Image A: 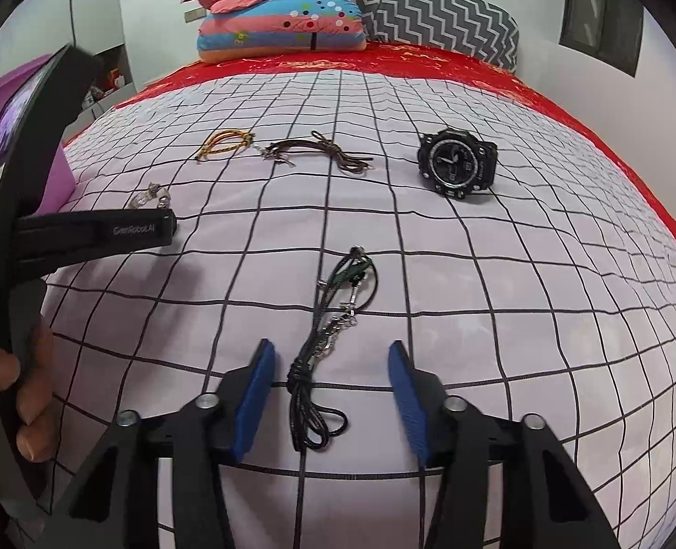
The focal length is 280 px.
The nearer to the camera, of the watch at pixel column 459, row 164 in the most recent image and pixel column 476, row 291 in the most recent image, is pixel column 476, row 291 in the most recent image.
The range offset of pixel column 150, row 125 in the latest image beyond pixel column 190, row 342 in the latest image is 203 mm.
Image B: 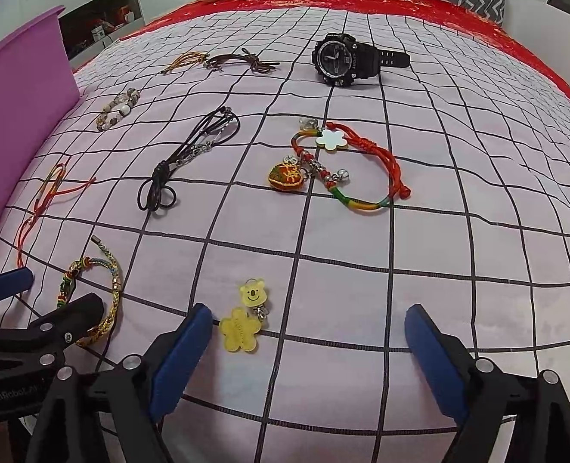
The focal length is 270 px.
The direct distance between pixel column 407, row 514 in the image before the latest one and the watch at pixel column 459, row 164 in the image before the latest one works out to 219 mm.
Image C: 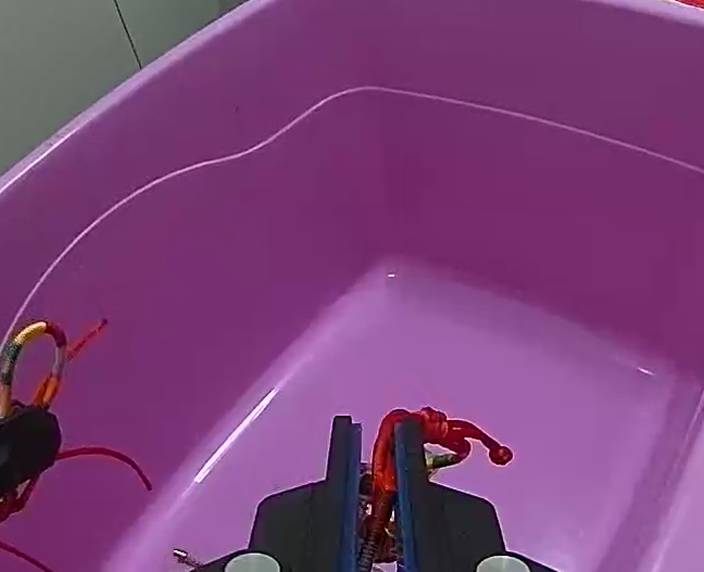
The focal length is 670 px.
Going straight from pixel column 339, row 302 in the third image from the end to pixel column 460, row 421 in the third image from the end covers 83 mm.
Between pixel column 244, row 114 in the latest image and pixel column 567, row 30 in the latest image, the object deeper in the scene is pixel column 244, row 114 in the latest image.
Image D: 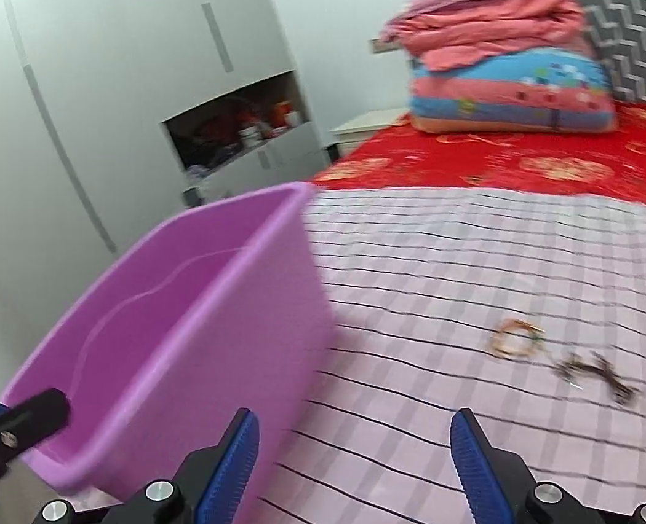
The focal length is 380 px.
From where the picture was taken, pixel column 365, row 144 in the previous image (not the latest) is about 360 mm away.
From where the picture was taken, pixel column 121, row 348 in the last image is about 411 mm away.
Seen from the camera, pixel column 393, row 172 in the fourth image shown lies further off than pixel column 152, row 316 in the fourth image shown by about 488 mm.
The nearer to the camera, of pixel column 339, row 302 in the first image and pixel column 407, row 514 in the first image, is pixel column 407, row 514 in the first image.
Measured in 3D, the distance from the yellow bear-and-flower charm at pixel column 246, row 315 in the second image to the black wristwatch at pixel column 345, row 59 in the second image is 229 mm.
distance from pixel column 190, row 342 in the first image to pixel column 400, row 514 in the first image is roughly 122 mm
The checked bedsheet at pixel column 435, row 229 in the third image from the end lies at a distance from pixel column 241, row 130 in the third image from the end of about 149 mm.
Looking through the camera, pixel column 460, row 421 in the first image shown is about 66 mm away.
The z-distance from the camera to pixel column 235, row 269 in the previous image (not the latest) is 332 mm.
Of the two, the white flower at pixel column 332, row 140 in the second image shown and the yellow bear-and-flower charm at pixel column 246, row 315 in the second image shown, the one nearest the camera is the yellow bear-and-flower charm.
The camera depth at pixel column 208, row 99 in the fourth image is 1822 mm.
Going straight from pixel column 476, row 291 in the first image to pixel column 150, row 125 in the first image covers 482 mm.
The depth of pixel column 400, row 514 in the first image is 76 mm.
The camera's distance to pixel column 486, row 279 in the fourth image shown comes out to 472 mm.
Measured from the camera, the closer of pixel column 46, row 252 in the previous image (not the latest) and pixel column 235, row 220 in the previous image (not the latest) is pixel column 46, row 252 in the previous image (not the latest).
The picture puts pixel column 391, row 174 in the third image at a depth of 371 mm.
